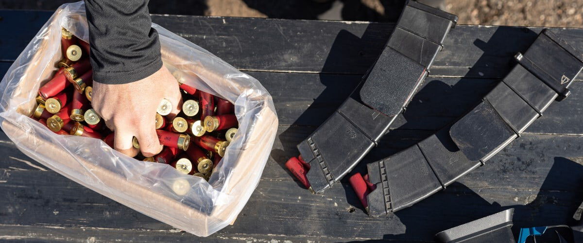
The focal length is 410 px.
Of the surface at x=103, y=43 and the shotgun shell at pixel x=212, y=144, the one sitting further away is the shotgun shell at pixel x=212, y=144.
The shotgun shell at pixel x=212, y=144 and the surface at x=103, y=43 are 17 cm apart.
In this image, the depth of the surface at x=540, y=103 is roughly 56 cm.
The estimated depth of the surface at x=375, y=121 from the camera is 57 cm.
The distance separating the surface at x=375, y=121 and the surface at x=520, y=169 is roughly 22 cm.
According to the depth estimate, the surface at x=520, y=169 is 58 cm from the camera.
